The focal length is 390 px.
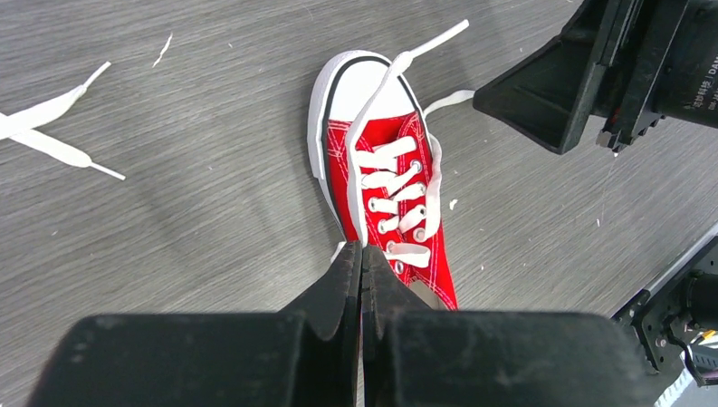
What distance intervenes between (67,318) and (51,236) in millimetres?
48

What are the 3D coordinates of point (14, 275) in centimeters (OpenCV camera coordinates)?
(-19.0, 3.9, 21.7)

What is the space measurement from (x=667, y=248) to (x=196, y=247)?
1.656 ft

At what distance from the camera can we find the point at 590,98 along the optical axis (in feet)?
0.662

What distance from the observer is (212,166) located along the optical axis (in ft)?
0.851

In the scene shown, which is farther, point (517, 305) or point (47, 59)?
point (517, 305)

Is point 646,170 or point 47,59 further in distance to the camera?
point 646,170

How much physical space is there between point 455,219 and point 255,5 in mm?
226

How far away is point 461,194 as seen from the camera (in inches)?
13.21

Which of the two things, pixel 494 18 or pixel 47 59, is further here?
pixel 494 18

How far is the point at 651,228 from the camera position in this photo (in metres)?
0.436

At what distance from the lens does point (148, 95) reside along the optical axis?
0.808 feet

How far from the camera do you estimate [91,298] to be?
230 millimetres

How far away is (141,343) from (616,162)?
49.0cm

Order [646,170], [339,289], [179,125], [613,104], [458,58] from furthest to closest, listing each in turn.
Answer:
[646,170] → [458,58] → [179,125] → [613,104] → [339,289]

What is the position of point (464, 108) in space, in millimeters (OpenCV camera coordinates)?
(93, -84, 342)

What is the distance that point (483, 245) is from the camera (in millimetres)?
342

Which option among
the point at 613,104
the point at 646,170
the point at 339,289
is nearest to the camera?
the point at 339,289

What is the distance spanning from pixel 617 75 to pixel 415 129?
0.398 feet

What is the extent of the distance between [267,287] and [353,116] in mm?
129

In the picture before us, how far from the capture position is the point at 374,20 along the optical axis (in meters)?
0.310

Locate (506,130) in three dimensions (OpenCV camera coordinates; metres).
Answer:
(0.137, -0.068, 0.359)

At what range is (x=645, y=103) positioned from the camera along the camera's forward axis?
193 millimetres
